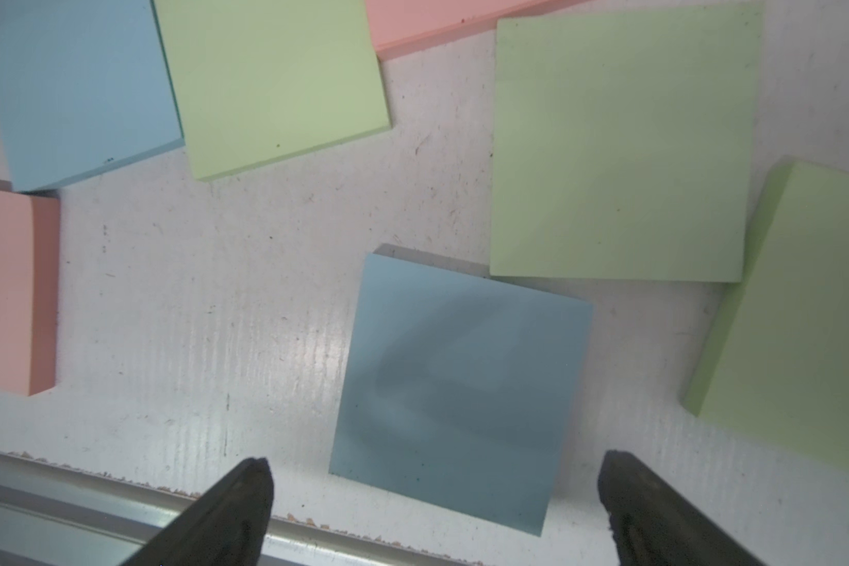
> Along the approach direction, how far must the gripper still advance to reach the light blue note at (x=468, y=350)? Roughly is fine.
About 3 centimeters.
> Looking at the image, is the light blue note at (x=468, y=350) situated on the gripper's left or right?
Right.
